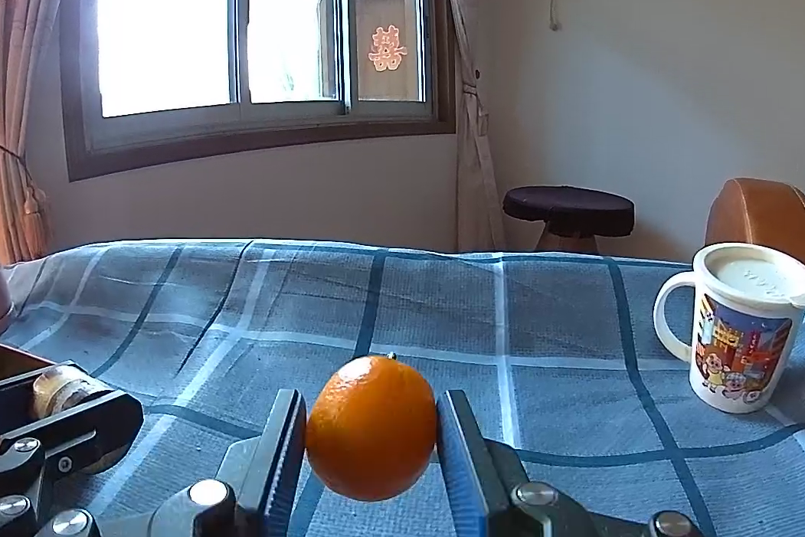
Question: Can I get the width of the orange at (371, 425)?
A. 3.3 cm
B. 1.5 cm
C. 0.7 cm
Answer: A.

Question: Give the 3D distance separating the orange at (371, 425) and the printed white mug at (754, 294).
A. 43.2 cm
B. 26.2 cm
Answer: B.

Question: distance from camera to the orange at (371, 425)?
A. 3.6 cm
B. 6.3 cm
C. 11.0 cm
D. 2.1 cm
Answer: C.

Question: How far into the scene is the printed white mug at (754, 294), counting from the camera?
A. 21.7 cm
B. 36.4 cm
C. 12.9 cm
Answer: A.

